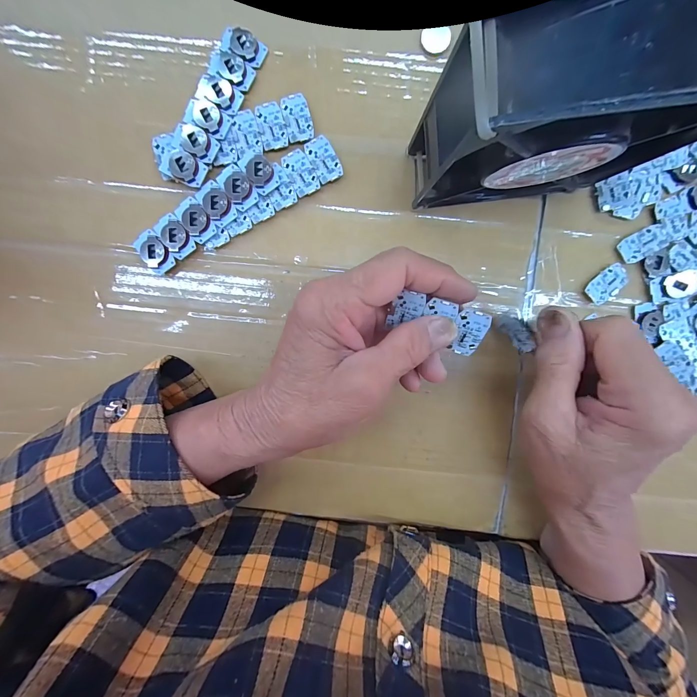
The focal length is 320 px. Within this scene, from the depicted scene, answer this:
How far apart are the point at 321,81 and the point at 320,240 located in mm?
106

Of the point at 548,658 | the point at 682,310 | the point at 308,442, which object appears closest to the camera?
the point at 308,442

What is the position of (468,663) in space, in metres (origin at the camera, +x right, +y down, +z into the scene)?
(0.064, 0.169, 0.171)

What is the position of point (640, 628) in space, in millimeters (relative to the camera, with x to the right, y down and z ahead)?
(183, 176, 199)

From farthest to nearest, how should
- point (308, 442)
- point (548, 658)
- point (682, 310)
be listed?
point (682, 310) > point (548, 658) > point (308, 442)

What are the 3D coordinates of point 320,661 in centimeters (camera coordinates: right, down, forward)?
(-1.4, 15.6, 15.8)

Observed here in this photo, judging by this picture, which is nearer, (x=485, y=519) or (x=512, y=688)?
(x=512, y=688)

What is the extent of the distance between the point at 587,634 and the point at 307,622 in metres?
0.168

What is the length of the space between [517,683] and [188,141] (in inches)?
14.49

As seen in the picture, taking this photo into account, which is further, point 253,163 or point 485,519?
point 485,519

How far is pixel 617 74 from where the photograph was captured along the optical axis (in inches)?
4.24

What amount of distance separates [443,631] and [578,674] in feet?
0.246

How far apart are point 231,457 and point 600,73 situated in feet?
0.721

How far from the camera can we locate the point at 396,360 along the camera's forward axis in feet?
0.511

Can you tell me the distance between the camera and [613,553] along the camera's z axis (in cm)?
19.4

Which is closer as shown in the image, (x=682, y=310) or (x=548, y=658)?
(x=548, y=658)

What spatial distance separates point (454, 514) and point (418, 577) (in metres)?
0.066

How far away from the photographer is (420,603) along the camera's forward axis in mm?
185

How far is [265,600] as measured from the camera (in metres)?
0.188

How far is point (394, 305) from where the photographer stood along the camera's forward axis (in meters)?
0.181

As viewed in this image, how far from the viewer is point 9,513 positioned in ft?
0.575

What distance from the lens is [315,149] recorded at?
217 mm

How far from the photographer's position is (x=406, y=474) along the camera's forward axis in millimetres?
244
